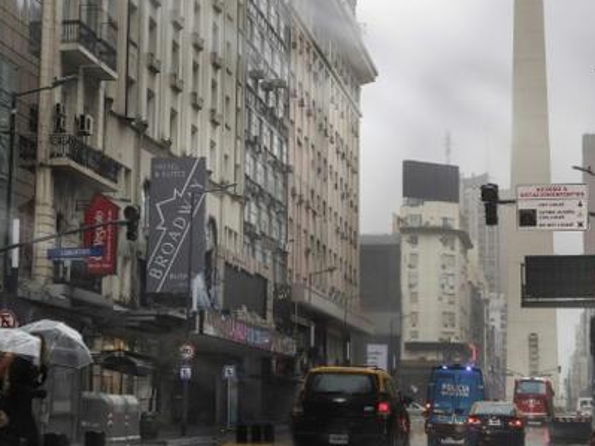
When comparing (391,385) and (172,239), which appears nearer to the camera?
(391,385)

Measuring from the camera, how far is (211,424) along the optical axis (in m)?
60.5

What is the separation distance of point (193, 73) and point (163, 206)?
33.7 ft

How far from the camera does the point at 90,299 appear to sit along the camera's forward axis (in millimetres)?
41256

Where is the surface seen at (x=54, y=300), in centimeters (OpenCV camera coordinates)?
(-759, 242, 3903)

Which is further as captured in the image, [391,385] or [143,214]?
[143,214]

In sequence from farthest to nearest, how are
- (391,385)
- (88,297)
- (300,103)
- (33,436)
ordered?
(300,103)
(88,297)
(391,385)
(33,436)

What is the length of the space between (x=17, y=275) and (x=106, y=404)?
17.4 feet

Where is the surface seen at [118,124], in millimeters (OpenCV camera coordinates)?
(-6688, -3678, 46701)

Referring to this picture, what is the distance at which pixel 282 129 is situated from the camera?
74.0 m

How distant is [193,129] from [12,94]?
1884cm

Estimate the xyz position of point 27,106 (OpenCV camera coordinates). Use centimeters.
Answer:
(-850, -366, 3931)

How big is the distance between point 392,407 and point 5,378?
1164 cm

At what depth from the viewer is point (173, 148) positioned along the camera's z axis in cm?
5340

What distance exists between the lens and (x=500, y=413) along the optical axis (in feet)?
117

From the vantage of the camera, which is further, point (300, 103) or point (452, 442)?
point (300, 103)

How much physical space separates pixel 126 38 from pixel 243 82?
1778 cm

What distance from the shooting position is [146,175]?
49.5 metres

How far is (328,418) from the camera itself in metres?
24.1

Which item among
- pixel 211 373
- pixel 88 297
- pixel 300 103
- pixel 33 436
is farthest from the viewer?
pixel 300 103

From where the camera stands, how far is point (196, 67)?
187 feet

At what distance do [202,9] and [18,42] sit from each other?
20.1m

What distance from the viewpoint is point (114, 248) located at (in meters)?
41.4
